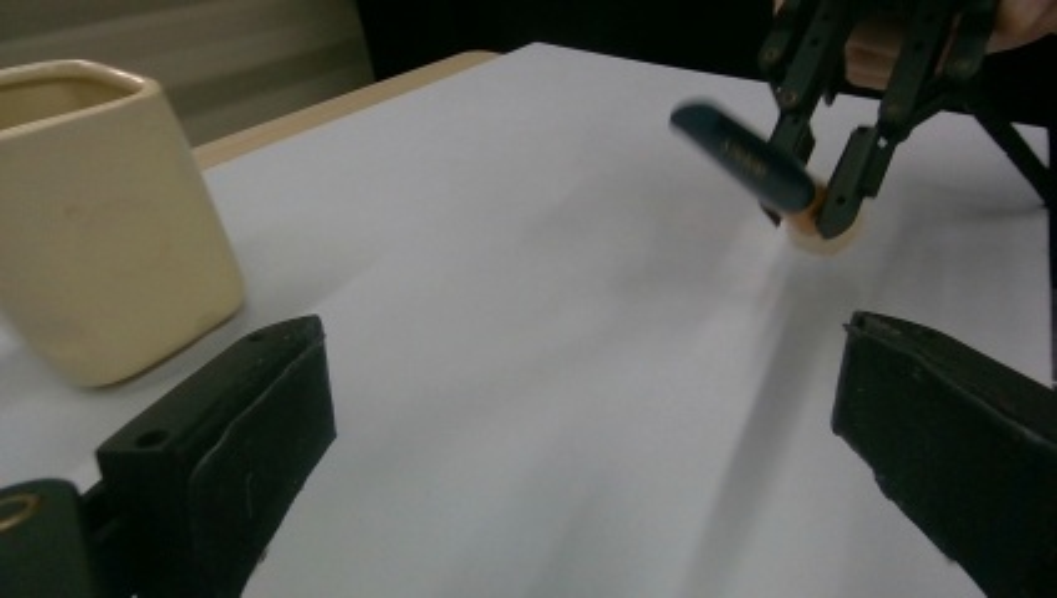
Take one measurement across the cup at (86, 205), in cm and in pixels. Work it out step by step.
Physical span ≈ 13.3 cm
Edge pixels: (30, 66), (151, 364)
Span in the image = √((151 − 30)² + (364 − 66)²) = 322 px
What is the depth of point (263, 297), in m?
0.278
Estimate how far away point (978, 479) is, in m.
0.067
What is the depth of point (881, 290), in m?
0.278
